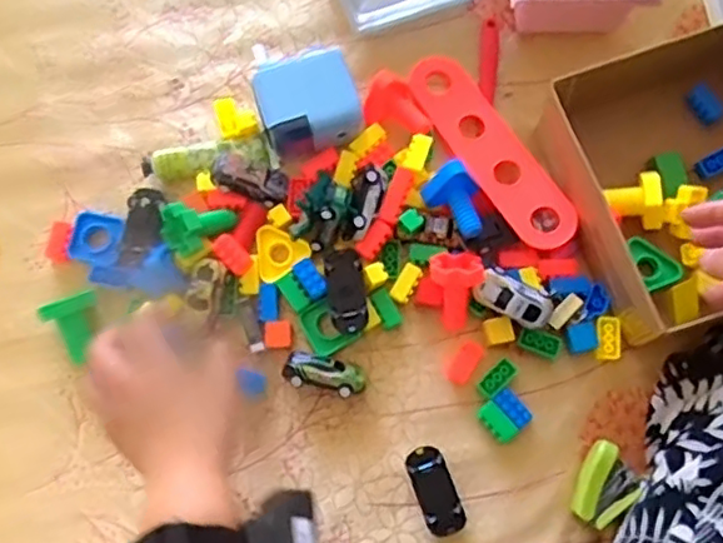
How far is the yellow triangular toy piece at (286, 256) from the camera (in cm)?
59.7
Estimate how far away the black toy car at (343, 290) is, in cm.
57.1
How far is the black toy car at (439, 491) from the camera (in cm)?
55.8
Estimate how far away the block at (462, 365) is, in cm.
57.6
